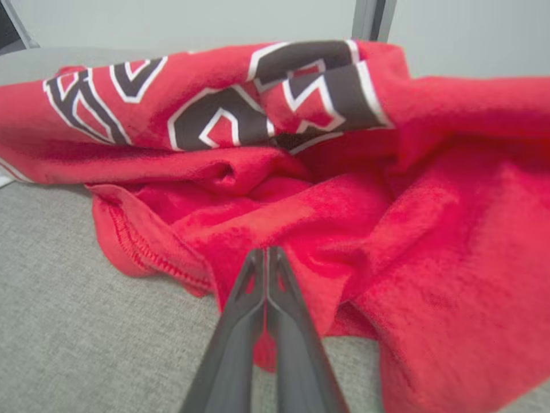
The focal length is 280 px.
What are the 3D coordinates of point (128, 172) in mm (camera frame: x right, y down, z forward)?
(-71, -17, 134)

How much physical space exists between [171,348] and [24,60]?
493 millimetres

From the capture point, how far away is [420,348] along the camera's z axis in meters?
0.083

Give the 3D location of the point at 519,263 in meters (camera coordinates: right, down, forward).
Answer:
(0.070, 0.016, 0.082)

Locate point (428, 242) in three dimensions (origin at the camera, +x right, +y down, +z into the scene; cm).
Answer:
(5.1, 1.2, 9.6)

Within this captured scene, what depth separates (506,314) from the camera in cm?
7.9

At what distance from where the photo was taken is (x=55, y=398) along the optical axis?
98 millimetres

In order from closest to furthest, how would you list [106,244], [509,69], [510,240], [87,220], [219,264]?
[510,240] < [219,264] < [106,244] < [87,220] < [509,69]

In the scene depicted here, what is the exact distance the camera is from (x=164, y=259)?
0.376 feet

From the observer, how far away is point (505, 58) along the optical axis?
51.1cm

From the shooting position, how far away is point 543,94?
7.9cm

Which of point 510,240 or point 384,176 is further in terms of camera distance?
point 384,176

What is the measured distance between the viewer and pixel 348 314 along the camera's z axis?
0.105 m

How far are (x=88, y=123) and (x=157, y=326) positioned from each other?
0.300 ft

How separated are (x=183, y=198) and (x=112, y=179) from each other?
4.2 cm

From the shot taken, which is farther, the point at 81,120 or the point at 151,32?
the point at 151,32

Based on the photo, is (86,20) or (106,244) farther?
(86,20)

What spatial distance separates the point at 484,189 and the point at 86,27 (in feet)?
3.382

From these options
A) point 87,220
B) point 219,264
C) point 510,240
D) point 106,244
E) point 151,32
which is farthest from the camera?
point 151,32

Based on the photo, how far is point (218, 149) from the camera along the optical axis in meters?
0.122

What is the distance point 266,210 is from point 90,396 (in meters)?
0.099

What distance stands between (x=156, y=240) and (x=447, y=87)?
0.114 metres

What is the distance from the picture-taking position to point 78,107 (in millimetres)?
116
